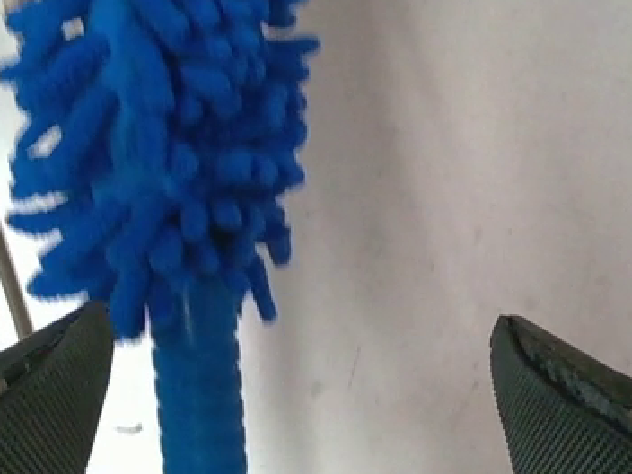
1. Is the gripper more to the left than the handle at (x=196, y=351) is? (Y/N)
N.
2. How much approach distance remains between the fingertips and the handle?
Approx. 1.3cm.
